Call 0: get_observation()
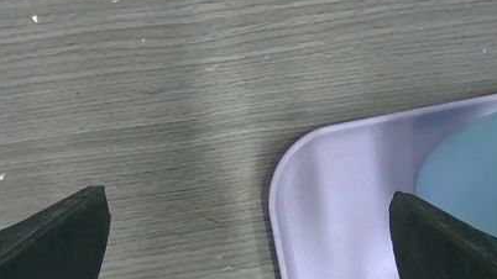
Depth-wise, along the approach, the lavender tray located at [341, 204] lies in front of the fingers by 4.3 centimeters.
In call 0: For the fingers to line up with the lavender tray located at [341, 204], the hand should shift 4.4 centimeters to the right.
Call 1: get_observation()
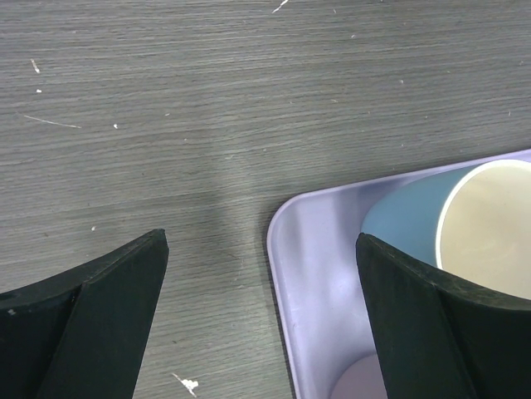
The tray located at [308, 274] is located 10.4 centimeters from the end effector's fingertips.
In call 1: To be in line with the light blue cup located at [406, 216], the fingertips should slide 7.9 centimeters to the right.
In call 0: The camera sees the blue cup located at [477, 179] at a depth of 17.2 centimeters.
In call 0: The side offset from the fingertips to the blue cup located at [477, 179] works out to 8.2 centimeters to the right.
